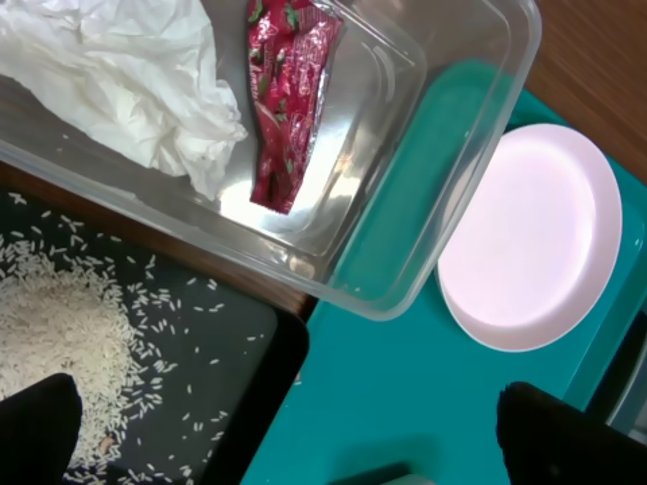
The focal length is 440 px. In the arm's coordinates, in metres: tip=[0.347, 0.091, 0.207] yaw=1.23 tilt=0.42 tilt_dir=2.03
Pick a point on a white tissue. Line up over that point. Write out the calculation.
White tissue: at (115, 68)
Spot straight below the gripper: (198, 247)
Error right in the picture ≈ -0.044 m
Error up in the picture ≈ 0.104 m
Picture right, in the arm's axes = (cos(yaw), sin(yaw)) = (cos(1.23), sin(1.23)) = (0.334, 0.942)
Picture up, in the arm's axes = (-sin(yaw), cos(yaw)) = (-0.942, 0.334)
Move = error right * picture right + error up * picture up = -0.044 * (0.334, 0.942) + 0.104 * (-0.942, 0.334) = (-0.113, -0.007) m
New position = tip + move = (0.347, 0.091) + (-0.113, -0.007) = (0.234, 0.084) m
Distance to move = sqrt((-0.113)^2 + (-0.007)^2) = 0.113 m
Lined up before moving (within 0.02 m)? 0.113 >= 0.02, so no
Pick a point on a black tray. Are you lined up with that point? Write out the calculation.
Black tray: at (237, 350)
Spot straight below the gripper: (198, 247)
Error right in the picture ≈ 0.027 m
Error up in the picture ≈ -0.079 m
Picture right, in the arm's axes = (cos(yaw), sin(yaw)) = (cos(1.23), sin(1.23)) = (0.334, 0.942)
Picture up, in the arm's axes = (-sin(yaw), cos(yaw)) = (-0.942, 0.334)
Move = error right * picture right + error up * picture up = 0.027 * (0.334, 0.942) + (-0.079) * (-0.942, 0.334) = (0.083, -0.001) m
New position = tip + move = (0.347, 0.091) + (0.083, -0.001) = (0.430, 0.090) m
Distance to move = sqrt(0.083^2 + (-0.001)^2) = 0.083 m
Lined up (within 0.02 m)? 0.083 >= 0.02, so no
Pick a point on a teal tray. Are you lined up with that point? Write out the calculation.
Teal tray: at (398, 377)
Spot straight below the gripper: (198, 247)
Error right in the picture ≈ 0.160 m
Error up in the picture ≈ -0.117 m
Picture right, in the arm's axes = (cos(yaw), sin(yaw)) = (cos(1.23), sin(1.23)) = (0.334, 0.942)
Picture up, in the arm's axes = (-sin(yaw), cos(yaw)) = (-0.942, 0.334)
Move = error right * picture right + error up * picture up = 0.160 * (0.334, 0.942) + (-0.117) * (-0.942, 0.334) = (0.164, 0.112) m
New position = tip + move = (0.347, 0.091) + (0.164, 0.112) = (0.511, 0.203) m
Distance to move = sqrt(0.164^2 + 0.112^2) = 0.199 m
Lined up (within 0.02 m)? 0.199 >= 0.02, so no
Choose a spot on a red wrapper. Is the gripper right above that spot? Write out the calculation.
Red wrapper: at (283, 108)
Spot straight below the gripper: (198, 247)
Error right in the picture ≈ 0.049 m
Error up in the picture ≈ 0.086 m
Picture right, in the arm's axes = (cos(yaw), sin(yaw)) = (cos(1.23), sin(1.23)) = (0.334, 0.942)
Picture up, in the arm's axes = (-sin(yaw), cos(yaw)) = (-0.942, 0.334)
Move = error right * picture right + error up * picture up = 0.049 * (0.334, 0.942) + 0.086 * (-0.942, 0.334) = (-0.065, 0.075) m
New position = tip + move = (0.347, 0.091) + (-0.065, 0.075) = (0.282, 0.166) m
Distance to move = sqrt((-0.065)^2 + 0.075^2) = 0.099 m
Lined up (within 0.02 m)? 0.099 >= 0.02, so no
